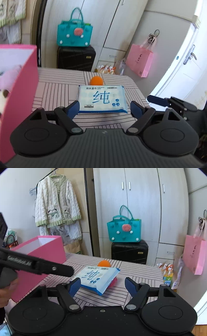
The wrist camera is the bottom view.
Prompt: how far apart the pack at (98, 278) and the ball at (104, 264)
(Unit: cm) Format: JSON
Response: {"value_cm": 8.5}

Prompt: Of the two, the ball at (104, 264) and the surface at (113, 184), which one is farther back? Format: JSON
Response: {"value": "surface at (113, 184)"}

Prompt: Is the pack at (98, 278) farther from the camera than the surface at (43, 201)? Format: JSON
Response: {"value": false}

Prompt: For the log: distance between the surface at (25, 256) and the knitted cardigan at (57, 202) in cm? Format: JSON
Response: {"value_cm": 104.0}

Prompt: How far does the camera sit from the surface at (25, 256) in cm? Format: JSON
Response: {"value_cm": 7.8}

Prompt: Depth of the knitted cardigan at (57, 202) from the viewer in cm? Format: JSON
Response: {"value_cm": 83.3}

